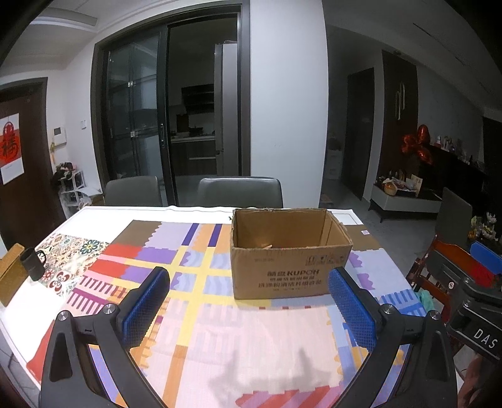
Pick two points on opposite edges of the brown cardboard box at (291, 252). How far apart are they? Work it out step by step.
True span ≈ 20.1 cm
Opposite edges: (291, 209), (291, 297)
Span in the image = 297 - 209 = 88 px
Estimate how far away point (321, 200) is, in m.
2.03
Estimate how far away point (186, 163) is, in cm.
339.2
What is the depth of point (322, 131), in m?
1.31
